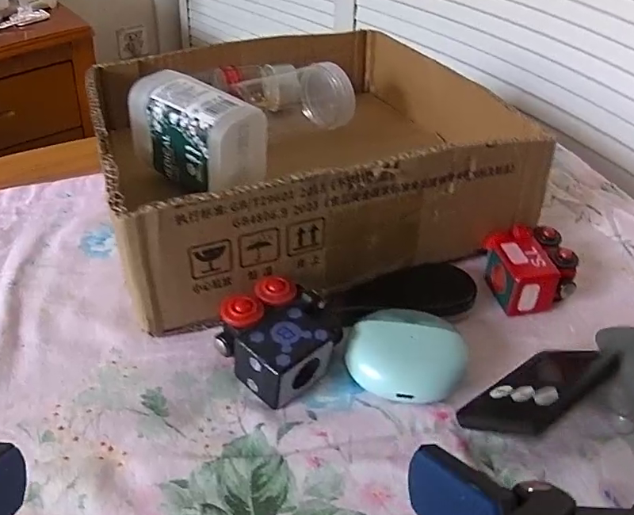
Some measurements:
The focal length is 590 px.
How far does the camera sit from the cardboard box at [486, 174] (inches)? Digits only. 12.5
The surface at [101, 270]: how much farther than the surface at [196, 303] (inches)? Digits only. 1.9
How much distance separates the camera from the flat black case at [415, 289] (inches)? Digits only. 12.4
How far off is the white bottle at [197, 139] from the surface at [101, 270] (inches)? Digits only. 3.8
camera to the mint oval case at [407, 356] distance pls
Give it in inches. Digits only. 10.4
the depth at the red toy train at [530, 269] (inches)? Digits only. 12.2
